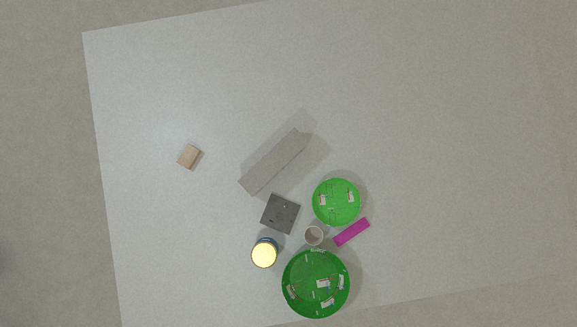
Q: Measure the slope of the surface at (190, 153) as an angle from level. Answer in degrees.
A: 0
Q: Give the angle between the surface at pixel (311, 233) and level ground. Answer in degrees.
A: 0
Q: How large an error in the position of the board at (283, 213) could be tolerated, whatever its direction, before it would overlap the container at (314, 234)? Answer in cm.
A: 3.9
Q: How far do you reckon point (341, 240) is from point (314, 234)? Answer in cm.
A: 8.6
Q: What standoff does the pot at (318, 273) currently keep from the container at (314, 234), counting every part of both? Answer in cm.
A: 0.7
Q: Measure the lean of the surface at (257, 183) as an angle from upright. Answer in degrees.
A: 90
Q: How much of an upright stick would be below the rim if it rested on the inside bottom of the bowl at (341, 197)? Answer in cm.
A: 3.6
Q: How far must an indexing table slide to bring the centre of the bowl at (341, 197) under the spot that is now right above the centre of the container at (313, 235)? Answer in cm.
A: 11.8
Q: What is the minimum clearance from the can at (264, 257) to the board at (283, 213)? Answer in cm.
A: 2.9
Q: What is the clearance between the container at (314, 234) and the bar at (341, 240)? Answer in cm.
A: 3.7
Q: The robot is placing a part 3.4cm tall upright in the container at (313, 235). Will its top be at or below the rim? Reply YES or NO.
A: YES
